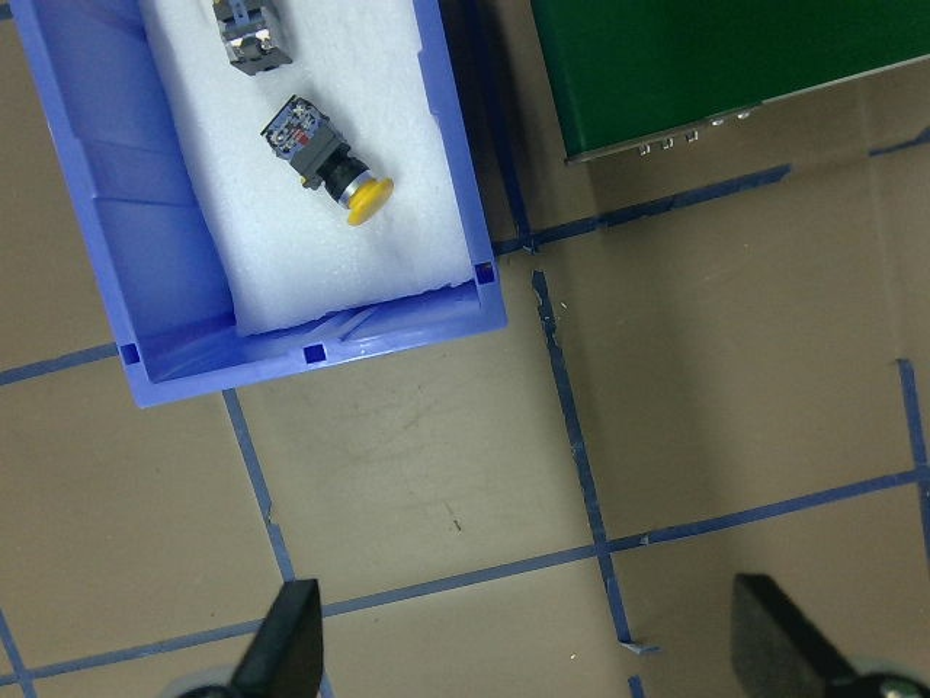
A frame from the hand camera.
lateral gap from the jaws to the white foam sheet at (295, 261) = Left 130 mm.
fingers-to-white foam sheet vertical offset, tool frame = Up 85 mm.
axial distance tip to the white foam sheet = 299 mm.
